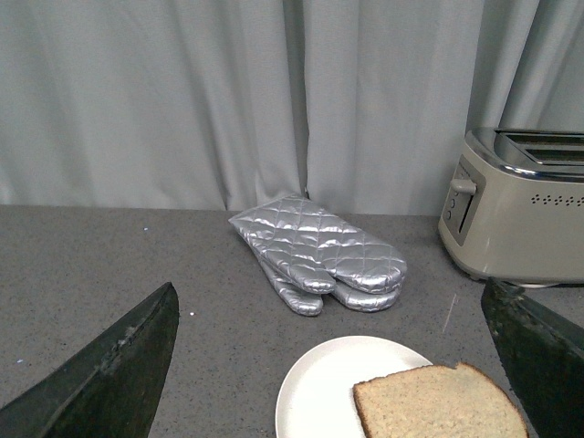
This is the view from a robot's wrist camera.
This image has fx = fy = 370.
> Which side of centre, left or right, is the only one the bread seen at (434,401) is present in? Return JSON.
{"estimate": "right"}
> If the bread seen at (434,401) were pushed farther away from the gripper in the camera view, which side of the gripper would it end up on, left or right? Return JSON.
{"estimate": "right"}
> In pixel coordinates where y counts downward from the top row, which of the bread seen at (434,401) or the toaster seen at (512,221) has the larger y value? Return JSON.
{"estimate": "the bread"}
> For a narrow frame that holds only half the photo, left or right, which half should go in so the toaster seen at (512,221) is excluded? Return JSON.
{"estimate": "left"}
